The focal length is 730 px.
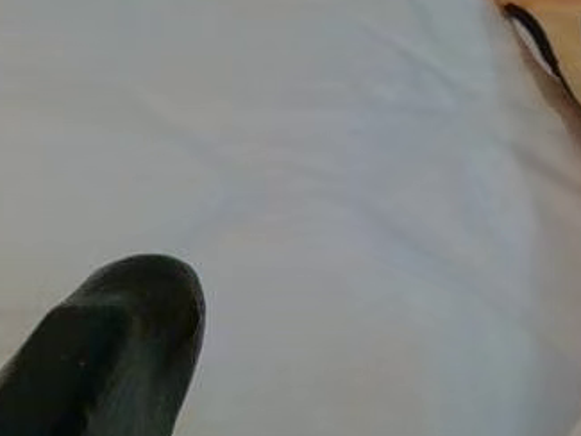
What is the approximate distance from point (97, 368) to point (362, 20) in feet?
0.927

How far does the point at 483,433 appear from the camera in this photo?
19.8 centimetres

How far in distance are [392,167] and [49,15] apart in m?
0.162

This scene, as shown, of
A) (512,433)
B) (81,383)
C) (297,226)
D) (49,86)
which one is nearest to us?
(81,383)

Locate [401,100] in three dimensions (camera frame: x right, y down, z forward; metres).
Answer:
(0.045, -0.046, 0.287)

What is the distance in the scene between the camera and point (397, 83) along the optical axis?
29.5cm

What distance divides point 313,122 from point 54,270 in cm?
10.9

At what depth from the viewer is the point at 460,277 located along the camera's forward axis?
22.7 centimetres

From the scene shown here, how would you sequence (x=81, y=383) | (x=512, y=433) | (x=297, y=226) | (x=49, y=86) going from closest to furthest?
(x=81, y=383), (x=512, y=433), (x=297, y=226), (x=49, y=86)

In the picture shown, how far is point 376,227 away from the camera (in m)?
0.238

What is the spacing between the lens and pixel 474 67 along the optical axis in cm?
30.5

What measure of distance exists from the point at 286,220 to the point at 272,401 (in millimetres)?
63

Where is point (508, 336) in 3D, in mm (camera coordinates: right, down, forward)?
(67, 37, 214)

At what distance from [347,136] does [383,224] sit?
0.045m

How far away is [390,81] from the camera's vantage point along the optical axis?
0.971 feet

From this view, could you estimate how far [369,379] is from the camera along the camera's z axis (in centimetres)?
20.5

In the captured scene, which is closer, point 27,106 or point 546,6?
point 27,106

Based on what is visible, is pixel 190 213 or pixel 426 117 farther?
pixel 426 117

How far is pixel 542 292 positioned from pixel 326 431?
0.272 ft

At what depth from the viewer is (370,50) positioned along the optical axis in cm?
31.1

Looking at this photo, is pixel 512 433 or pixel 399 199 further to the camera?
pixel 399 199

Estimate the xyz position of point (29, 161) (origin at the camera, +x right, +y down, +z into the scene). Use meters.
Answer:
(-0.086, -0.018, 0.248)

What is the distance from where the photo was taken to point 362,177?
10.02 inches
